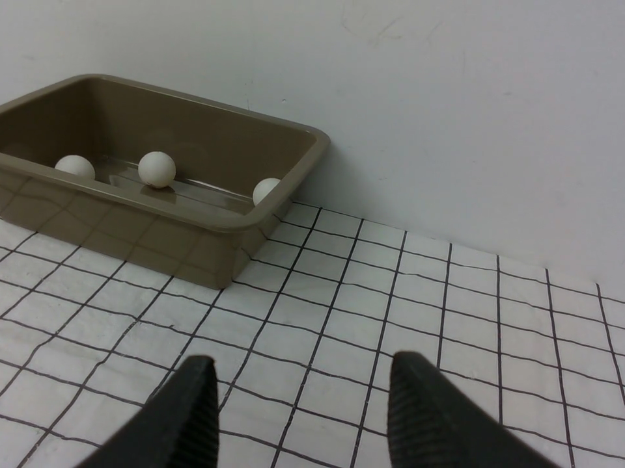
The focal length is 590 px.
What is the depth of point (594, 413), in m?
0.449
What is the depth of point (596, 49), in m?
0.500
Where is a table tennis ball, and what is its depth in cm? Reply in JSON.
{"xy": [156, 168], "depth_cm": 64.1}
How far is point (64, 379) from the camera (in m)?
0.422
